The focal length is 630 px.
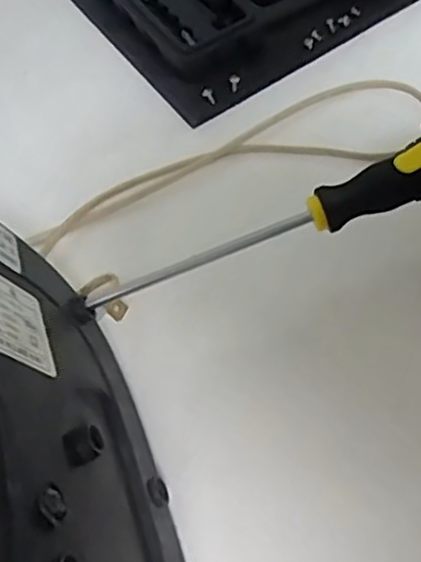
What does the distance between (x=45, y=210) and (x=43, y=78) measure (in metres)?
0.124

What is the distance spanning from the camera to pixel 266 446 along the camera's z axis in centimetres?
31.4

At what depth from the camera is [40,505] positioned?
0.200 metres

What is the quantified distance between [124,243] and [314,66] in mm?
178

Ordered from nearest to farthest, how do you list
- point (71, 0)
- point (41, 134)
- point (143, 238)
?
point (143, 238) → point (41, 134) → point (71, 0)

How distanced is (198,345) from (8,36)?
30.5 centimetres

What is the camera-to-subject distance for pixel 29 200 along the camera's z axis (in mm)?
399

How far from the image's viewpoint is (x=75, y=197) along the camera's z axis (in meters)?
0.393

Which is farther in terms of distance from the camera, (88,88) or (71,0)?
(71,0)

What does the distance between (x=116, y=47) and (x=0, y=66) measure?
3.33 inches

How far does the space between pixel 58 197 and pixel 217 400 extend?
161 millimetres

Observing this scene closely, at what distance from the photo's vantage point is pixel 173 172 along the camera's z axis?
1.265ft

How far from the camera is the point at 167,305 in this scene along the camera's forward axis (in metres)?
0.336

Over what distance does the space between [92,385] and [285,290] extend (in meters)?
0.114

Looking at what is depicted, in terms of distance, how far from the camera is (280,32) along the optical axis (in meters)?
0.406

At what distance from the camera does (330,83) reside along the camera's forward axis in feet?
1.387

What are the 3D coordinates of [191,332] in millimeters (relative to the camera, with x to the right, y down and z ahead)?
(-8, 24, 333)

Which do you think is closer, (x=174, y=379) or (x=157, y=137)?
(x=174, y=379)

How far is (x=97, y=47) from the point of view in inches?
18.33

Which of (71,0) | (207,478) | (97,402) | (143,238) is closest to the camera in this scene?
(97,402)

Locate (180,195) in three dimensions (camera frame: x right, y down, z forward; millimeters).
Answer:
(-16, -52, 380)

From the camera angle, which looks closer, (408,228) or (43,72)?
(408,228)

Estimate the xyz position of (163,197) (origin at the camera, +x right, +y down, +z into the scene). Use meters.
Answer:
(-0.026, -0.051, 0.380)
